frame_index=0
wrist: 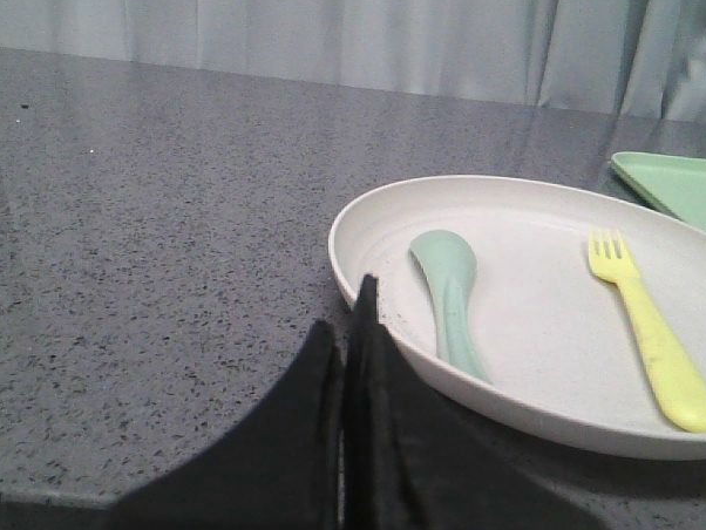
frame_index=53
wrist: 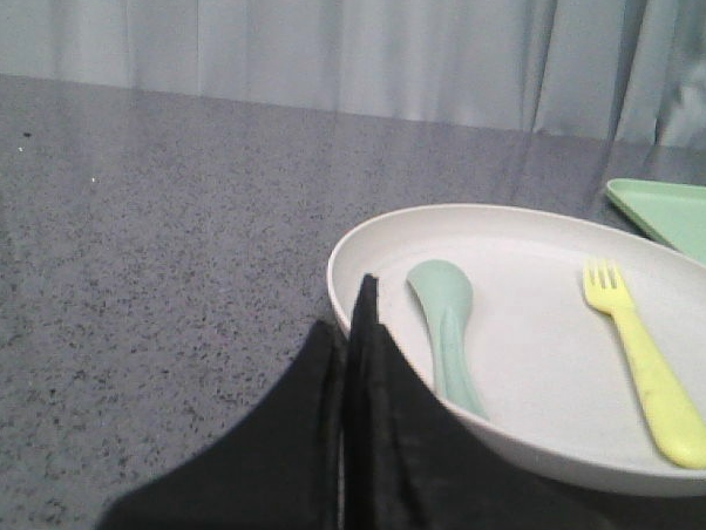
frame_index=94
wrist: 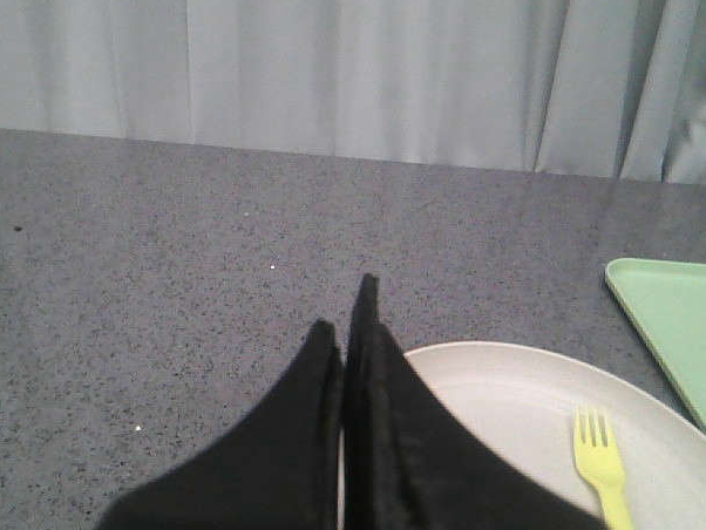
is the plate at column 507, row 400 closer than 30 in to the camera Yep.
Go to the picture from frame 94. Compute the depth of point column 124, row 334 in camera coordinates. Approx. 16.1 in.
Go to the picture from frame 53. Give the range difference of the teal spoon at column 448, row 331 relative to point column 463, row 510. Approx. 8.5 in.
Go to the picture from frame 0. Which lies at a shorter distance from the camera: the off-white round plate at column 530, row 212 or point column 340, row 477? Point column 340, row 477.
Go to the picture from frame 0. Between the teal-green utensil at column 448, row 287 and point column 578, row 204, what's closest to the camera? The teal-green utensil at column 448, row 287.
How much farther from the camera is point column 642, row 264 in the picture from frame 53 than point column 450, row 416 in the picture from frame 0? 10.5 in.
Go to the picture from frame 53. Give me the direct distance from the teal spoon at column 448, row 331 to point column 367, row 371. Approx. 7.2 in.
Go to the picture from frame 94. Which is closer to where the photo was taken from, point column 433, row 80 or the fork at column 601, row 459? The fork at column 601, row 459.
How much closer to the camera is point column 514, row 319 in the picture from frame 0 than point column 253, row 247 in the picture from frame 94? 9.4 in.
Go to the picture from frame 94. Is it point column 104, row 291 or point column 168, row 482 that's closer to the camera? Point column 168, row 482.
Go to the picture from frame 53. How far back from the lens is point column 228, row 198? Approx. 17.0 in.
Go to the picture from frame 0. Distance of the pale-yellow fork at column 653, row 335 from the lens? Approx. 10.4 in.
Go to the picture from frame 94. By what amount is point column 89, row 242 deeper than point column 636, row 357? Approx. 3.3 in.
